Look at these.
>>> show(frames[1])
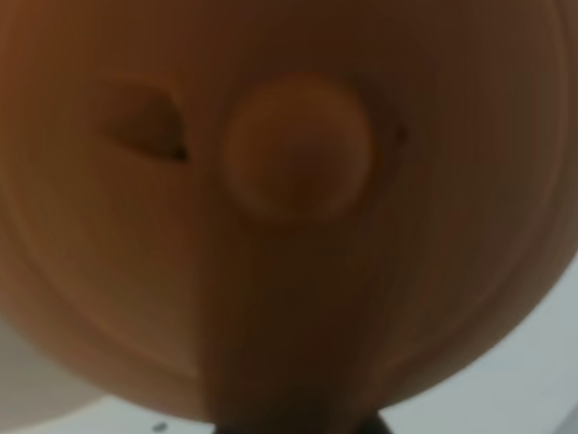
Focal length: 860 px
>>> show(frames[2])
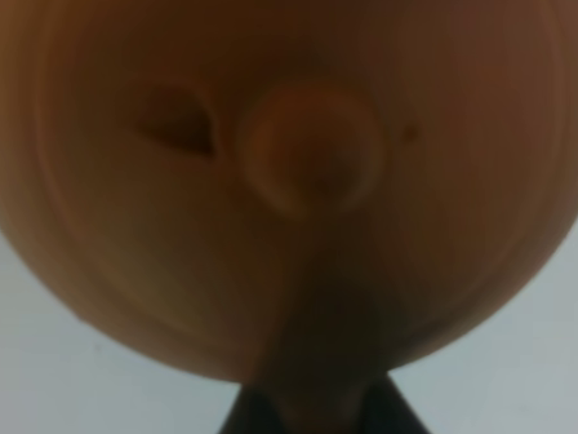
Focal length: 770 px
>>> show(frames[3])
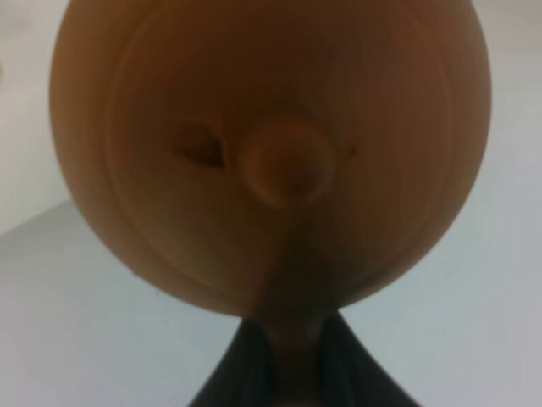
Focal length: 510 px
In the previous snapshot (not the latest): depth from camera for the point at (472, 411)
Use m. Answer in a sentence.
It's 0.406m away.

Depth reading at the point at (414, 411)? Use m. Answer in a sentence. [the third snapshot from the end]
It's 0.338m away.

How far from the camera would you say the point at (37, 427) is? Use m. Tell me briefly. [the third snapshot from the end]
Roughly 0.244m.

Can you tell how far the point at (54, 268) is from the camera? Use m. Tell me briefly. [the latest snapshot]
Estimated at 0.424m.

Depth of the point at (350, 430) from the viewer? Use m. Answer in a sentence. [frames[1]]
It's roughly 0.108m from the lens.

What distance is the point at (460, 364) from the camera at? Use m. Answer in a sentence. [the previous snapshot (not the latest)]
The depth is 0.399m.

